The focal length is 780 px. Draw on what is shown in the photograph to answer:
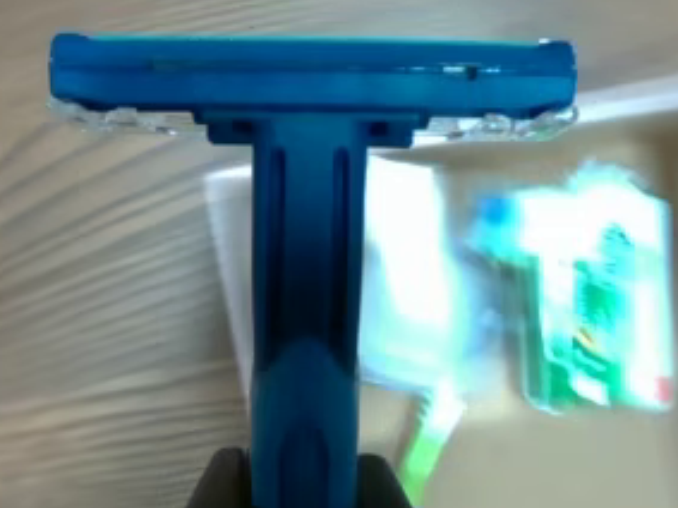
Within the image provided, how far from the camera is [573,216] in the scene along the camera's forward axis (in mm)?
325

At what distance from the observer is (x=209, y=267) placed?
1.149 ft

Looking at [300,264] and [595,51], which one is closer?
[300,264]

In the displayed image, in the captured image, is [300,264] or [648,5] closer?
[300,264]

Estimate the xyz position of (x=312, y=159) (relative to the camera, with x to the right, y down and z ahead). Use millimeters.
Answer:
(-3, -9, 73)

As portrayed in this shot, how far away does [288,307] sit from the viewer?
7.6 cm

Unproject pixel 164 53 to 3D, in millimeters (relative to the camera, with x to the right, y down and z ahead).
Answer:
(-16, -18, 69)

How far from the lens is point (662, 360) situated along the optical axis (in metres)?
0.354

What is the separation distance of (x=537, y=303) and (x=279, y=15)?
17.3 centimetres

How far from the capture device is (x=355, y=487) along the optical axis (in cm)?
8.1

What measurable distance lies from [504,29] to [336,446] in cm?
31.5

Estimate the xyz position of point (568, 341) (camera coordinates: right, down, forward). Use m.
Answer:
(0.094, 0.036, 0.326)

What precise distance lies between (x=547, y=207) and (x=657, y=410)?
0.351 ft

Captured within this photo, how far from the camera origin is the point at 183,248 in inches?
13.77

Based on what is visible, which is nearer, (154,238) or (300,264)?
(300,264)

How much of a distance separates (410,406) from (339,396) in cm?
28.0

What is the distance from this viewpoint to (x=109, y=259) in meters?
0.349

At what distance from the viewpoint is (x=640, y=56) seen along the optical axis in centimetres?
35.9

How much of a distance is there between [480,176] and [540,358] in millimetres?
84

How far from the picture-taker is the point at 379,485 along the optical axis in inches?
3.28
